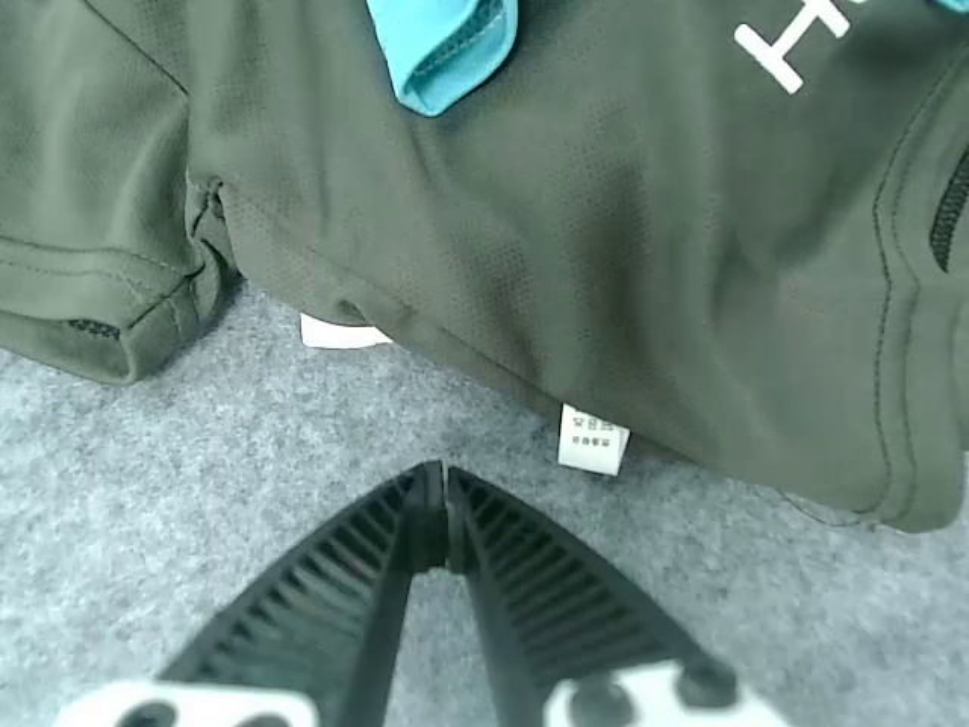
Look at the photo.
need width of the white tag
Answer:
Measured across, the white tag comes to 1.6 cm.
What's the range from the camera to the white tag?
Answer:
The z-distance from the camera to the white tag is 15.6 cm.
